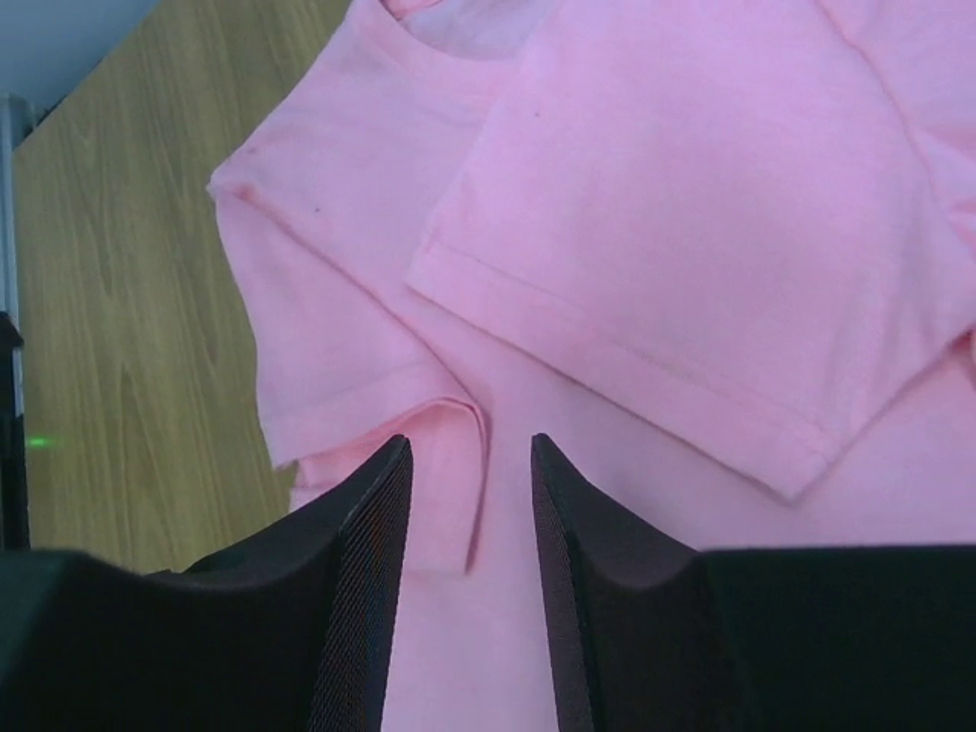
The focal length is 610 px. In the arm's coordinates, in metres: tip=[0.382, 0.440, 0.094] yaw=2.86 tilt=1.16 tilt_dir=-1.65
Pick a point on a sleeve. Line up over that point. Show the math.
Sleeve: at (346, 380)
Spot straight below the gripper: (561, 468)
Offset right in the picture ≈ -0.092 m
Offset up in the picture ≈ 0.041 m
Picture right, in the arm's axes = (cos(yaw), sin(yaw)) = (cos(2.86), sin(2.86)) = (-0.961, 0.278)
Picture up, in the arm's axes = (-sin(yaw), cos(yaw)) = (-0.278, -0.961)
Move = offset right × picture right + offset up × picture up = -0.092 × (-0.961, 0.278) + 0.041 × (-0.278, -0.961) = (0.077, -0.065) m
New position = tip + move = (0.382, 0.440) + (0.077, -0.065) = (0.459, 0.375) m
Length of the move = √(0.077² + (-0.065)²) = 0.101 m
Lined up already (within 0.02 m)? 0.101 ≥ 0.02, so no
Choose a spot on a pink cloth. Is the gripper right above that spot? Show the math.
Pink cloth: at (327, 199)
Spot straight below the gripper: (561, 468)
Offset right in the picture ≈ -0.110 m
Offset up in the picture ≈ 0.131 m
Picture right, in the arm's axes = (cos(yaw), sin(yaw)) = (cos(2.86), sin(2.86)) = (-0.961, 0.278)
Picture up, in the arm's axes = (-sin(yaw), cos(yaw)) = (-0.278, -0.961)
Move = offset right × picture right + offset up × picture up = -0.110 × (-0.961, 0.278) + 0.131 × (-0.278, -0.961) = (0.069, -0.156) m
New position = tip + move = (0.382, 0.440) + (0.069, -0.156) = (0.451, 0.284) m
Length of the move = √(0.069² + (-0.156)²) = 0.171 m
Lined up (within 0.02 m)? 0.171 ≥ 0.02, so no
